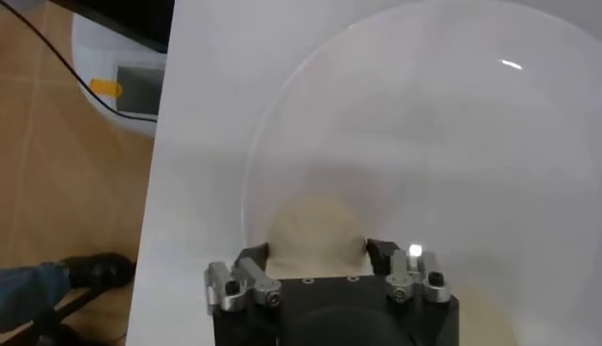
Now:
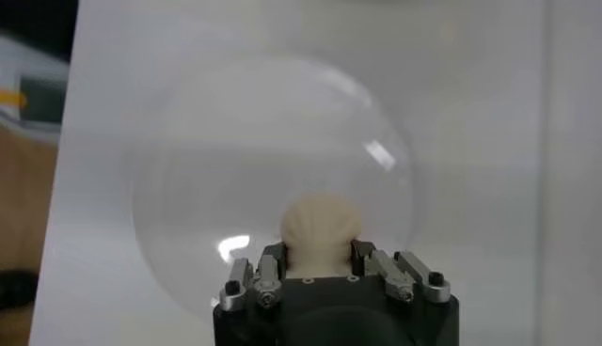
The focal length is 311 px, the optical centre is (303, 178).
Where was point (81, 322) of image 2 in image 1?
out of view
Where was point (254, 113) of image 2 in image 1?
[414, 89]
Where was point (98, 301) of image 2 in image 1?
[198, 336]
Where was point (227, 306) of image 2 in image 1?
on the gripper
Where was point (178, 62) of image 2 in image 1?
[305, 21]
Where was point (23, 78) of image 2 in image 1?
[120, 69]
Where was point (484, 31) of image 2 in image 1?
out of view
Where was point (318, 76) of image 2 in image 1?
[518, 31]
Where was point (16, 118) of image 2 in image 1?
[113, 108]
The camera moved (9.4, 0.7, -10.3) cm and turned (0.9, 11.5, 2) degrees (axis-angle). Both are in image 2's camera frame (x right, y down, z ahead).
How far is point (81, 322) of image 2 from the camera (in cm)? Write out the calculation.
Match in image 1: out of view, so can't triangulate
Depth ≈ 34.0 cm
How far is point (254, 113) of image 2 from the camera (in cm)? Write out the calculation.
Match in image 1: (414, 89)
Lens distortion: small
Corrected for the turn = (414, 89) rotated by (-0.9, -11.5, -2) degrees = (344, 96)
Shift in x = 344 − 254 = 90 px
Pixels from centre = 344 − 303 = 41 px
Depth = (focal length × move right − pixels from centre × move ahead) / shift = (311 × 9.4 − 41 × (-10.3)) / 90 = (2923.4 − (-422.3)) / 90 = 3345.7 / 90 = 37.2 cm
